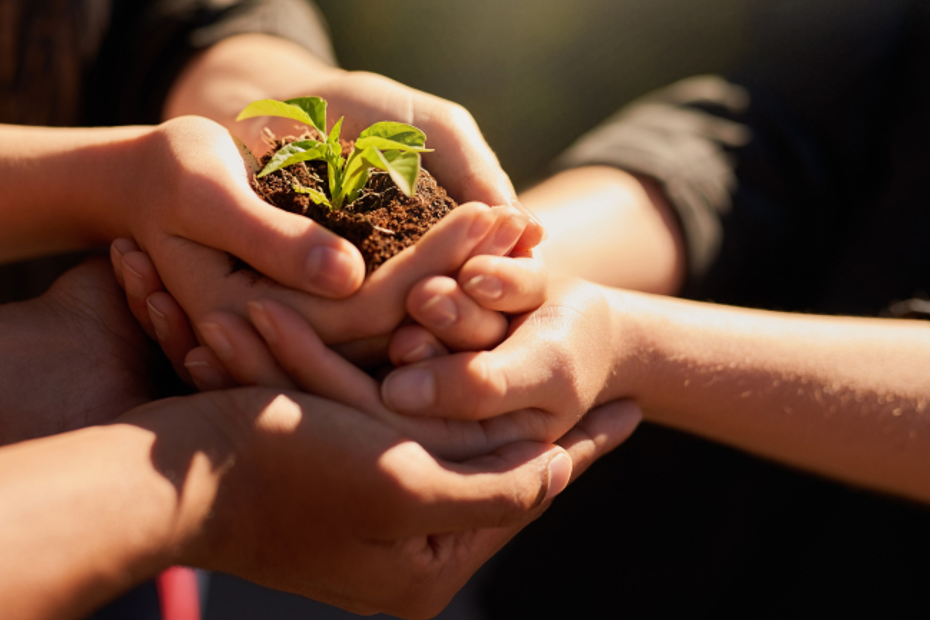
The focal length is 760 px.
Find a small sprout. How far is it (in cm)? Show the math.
Position in the image: (339, 168)
Endpoints: (236, 120), (421, 169)
Apparent size = √((421 − 236)² + (169 − 120)²) = 191 px
Real size ≈ 7.0 cm
Distance = focal length × real size ÷ apparent size = 760 × 7.0 ÷ 191 = 27.9 cm
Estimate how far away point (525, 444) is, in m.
0.280
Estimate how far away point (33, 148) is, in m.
0.328
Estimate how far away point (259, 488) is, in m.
0.248
